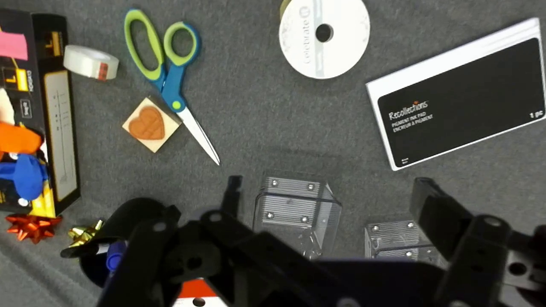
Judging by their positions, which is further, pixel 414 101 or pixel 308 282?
pixel 414 101

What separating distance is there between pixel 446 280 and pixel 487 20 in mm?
392

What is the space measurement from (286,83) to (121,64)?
0.201m

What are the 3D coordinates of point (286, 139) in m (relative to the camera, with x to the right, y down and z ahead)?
(0.017, -0.020, 0.413)

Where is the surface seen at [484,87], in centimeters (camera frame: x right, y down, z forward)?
(25.5, -8.2, 37.9)

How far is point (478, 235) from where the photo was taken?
0.102 metres

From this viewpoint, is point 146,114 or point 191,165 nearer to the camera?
point 146,114

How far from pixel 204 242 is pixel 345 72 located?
320mm

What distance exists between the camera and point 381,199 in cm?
44.6

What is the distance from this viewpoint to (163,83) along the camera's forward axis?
37.8 cm

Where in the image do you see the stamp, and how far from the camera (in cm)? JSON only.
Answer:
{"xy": [146, 125], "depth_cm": 38.3}

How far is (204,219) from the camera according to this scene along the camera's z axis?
0.113 metres

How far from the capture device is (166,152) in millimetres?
421

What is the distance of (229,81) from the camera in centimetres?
38.5

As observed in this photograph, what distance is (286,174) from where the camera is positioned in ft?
1.416

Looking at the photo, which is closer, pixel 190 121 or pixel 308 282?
pixel 308 282

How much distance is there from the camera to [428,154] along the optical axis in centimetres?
40.9

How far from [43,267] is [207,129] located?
35.2 cm
